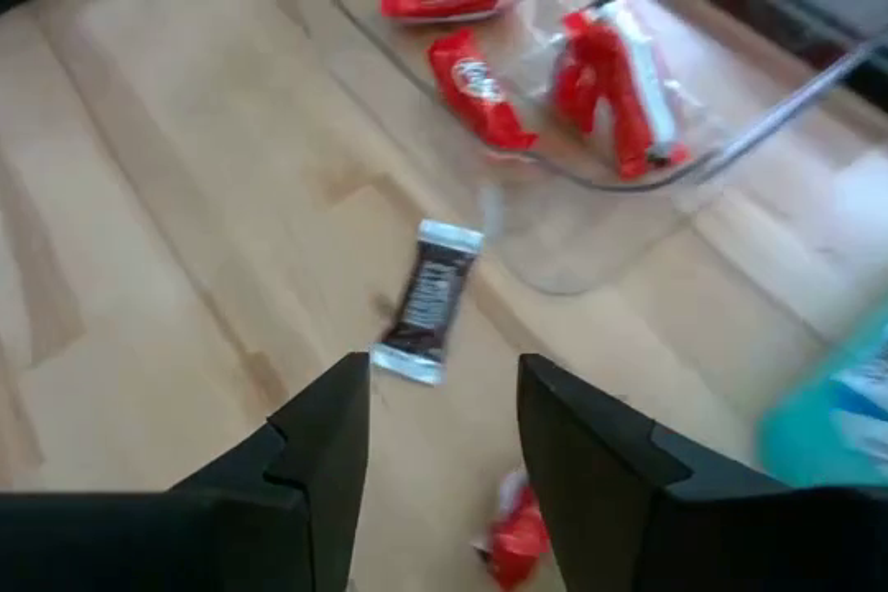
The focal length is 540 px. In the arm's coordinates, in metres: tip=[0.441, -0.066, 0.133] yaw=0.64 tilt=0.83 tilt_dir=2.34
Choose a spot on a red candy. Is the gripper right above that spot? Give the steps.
Red candy: pixel (471, 91)
Going straight down, the gripper lands at: (475, 475)
Error right in the image ≈ 0.008 m
Error up in the image ≈ 0.190 m
Image right, in the arm's axes = (cos(yaw), sin(yaw)) = (cos(0.64), sin(0.64)) = (0.802, 0.597)
Image up, in the arm's axes = (-sin(yaw), cos(yaw)) = (-0.597, 0.802)
Move = error right · image right + error up · image up = 0.008 · (0.802, 0.597) + 0.190 · (-0.597, 0.802) = (-0.107, 0.157) m
Target = tip + move = (0.441, -0.066) + (-0.107, 0.157) = (0.334, 0.091) m
Distance to move = √((-0.107)² + 0.157²) = 0.190 m
Lined up (within 0.02 m)? 0.190 ≥ 0.02, so no
